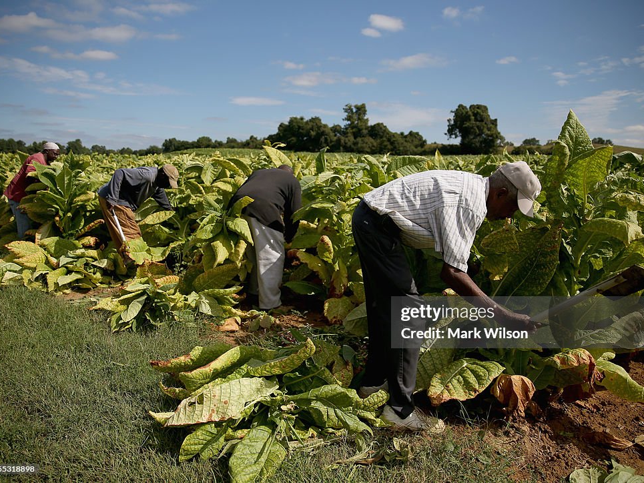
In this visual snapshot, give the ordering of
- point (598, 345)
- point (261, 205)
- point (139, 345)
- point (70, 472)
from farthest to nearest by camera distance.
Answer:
point (261, 205)
point (139, 345)
point (598, 345)
point (70, 472)

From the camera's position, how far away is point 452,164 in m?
5.04

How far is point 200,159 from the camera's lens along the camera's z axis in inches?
293

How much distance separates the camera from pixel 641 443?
2514 mm

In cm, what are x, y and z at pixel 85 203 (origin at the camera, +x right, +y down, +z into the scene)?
(-313, -50, 604)

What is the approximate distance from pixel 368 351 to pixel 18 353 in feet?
8.57

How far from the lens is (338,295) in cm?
390

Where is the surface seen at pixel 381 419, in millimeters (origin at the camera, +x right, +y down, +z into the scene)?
(345, 1036, 2643)

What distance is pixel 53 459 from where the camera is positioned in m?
2.40

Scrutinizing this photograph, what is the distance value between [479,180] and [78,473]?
99.7 inches

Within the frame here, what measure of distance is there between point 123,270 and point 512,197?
15.1 feet

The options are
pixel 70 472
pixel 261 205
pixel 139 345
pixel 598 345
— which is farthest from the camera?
pixel 261 205

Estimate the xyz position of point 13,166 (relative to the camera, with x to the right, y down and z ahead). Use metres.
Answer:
(-6.47, -1.58, 9.60)

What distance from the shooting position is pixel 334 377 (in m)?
2.94

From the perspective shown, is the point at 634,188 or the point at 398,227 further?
the point at 634,188

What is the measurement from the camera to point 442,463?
2350 millimetres

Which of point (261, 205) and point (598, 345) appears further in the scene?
point (261, 205)

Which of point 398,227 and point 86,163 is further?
point 86,163

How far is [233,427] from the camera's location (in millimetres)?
2591

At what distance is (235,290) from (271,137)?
2543 centimetres

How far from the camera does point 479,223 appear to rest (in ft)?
7.32

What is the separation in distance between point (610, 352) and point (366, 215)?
182 centimetres

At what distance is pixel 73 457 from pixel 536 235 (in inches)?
117
